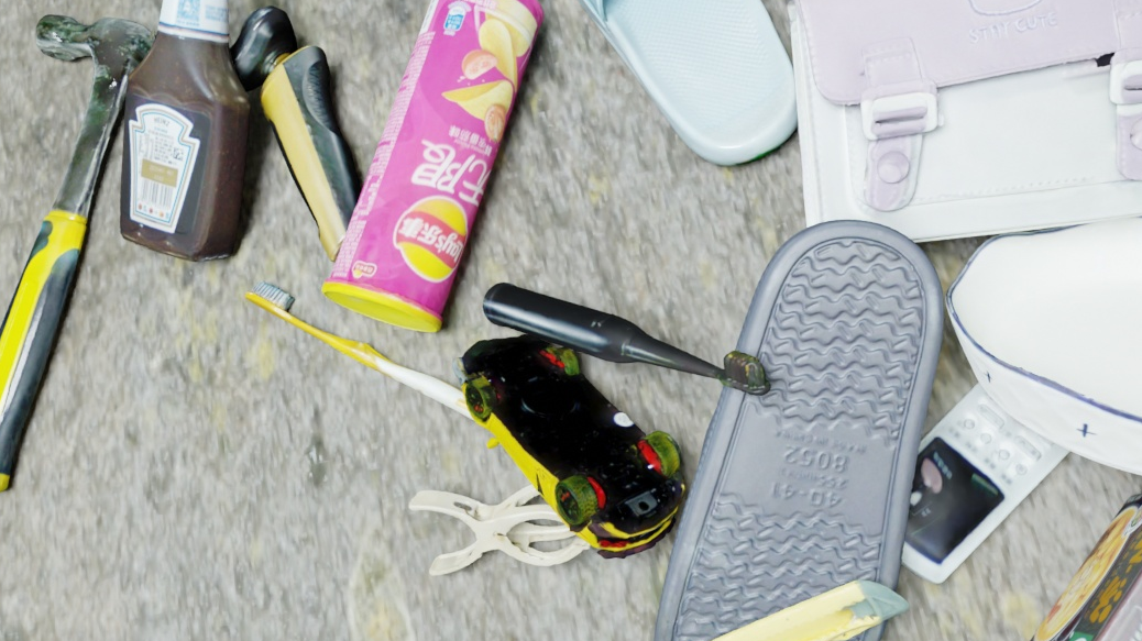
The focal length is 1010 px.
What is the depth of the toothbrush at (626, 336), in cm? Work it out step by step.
Opposite edges: (483, 299), (769, 384)
Real size parallel to the image plane ≈ 15.5 cm
Apparent size = √((769 − 483)² + (384 − 299)²) = 298 px
Distance from the camera = focal length × real size / apparent size = 1010 × 15.5 / 298 = 52.5 cm
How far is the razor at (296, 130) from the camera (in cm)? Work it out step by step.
Opposite edges: (246, 19), (348, 226)
Real size parallel to the image plane ≈ 14.5 cm
Apparent size = √((348 − 246)² + (226 − 19)²) = 231 px
Distance from the camera = focal length × real size / apparent size = 1010 × 14.5 / 231 = 63.4 cm
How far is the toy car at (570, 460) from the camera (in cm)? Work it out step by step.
Opposite edges: (468, 349), (671, 527)
Real size parallel to the image plane ≈ 14.7 cm
Apparent size = √((671 − 468)² + (527 − 349)²) = 270 px
Distance from the camera = focal length × real size / apparent size = 1010 × 14.7 / 270 = 55.0 cm
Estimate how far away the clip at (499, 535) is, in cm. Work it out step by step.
Opposite edges: (432, 561), (590, 547)
Real size parallel to the image plane ≈ 8.7 cm
Apparent size = √((590 − 432)² + (561 − 547)²) = 159 px
Distance from the camera = focal length × real size / apparent size = 1010 × 8.7 / 159 = 55.3 cm
